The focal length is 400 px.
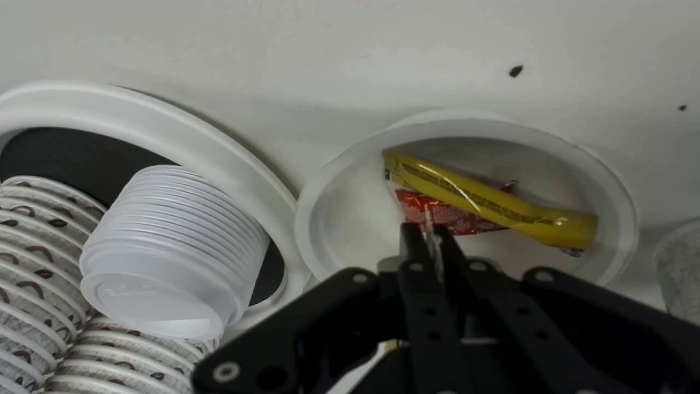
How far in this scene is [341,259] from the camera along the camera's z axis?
0.751 ft

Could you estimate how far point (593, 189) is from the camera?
162 millimetres

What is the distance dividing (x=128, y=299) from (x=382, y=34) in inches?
7.28

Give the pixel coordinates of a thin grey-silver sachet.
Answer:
(429,221)

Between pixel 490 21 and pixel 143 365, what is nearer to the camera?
pixel 490 21

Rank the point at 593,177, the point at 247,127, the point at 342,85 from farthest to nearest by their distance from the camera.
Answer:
the point at 247,127, the point at 342,85, the point at 593,177

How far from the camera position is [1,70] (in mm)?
228

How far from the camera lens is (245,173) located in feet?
0.73

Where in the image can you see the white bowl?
[358, 221]

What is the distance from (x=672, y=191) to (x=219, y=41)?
0.24 m

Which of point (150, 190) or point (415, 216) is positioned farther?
point (415, 216)

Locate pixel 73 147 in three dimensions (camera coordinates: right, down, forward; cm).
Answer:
(-15.5, -2.9, 22.3)

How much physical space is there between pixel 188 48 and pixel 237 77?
0.03 metres

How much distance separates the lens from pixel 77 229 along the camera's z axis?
244 mm

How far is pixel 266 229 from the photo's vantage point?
0.24 meters

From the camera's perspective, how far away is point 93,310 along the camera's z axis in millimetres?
255

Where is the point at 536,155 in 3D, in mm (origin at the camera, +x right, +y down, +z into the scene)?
(95, -22, 205)

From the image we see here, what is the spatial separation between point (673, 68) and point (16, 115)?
311 millimetres

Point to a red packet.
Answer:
[465, 220]

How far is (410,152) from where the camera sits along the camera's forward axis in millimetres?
216

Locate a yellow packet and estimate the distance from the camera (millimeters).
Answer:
(486, 202), 198 millimeters
